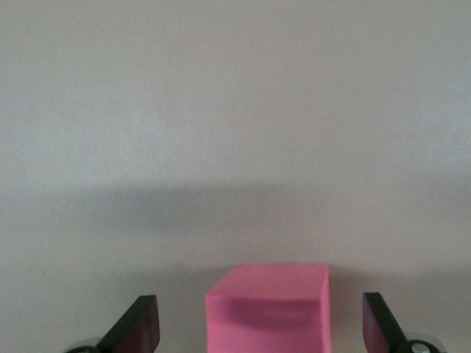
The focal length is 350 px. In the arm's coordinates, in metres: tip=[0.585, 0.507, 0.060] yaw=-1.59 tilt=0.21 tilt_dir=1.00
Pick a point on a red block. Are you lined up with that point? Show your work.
Red block: at (269, 323)
Where the gripper would land: (264, 293)
Offset right in the picture ≈ 0.003 m
Offset up in the picture ≈ -0.014 m
Picture right, in the arm's axes = (cos(yaw), sin(yaw)) = (cos(-1.59), sin(-1.59)) = (-0.019, -1.000)
Picture up, in the arm's axes = (-sin(yaw), cos(yaw)) = (1.000, -0.019)
Move = offset right × picture right + offset up × picture up = 0.003 × (-0.019, -1.000) + (-0.014) × (1.000, -0.019) = (-0.014, -0.003) m
New position = tip + move = (0.585, 0.507) + (-0.014, -0.003) = (0.571, 0.504) m
Distance to move = √((-0.014)² + (-0.003)²) = 0.014 m
Lined up (within 0.02 m)? 0.014 < 0.02, so yes
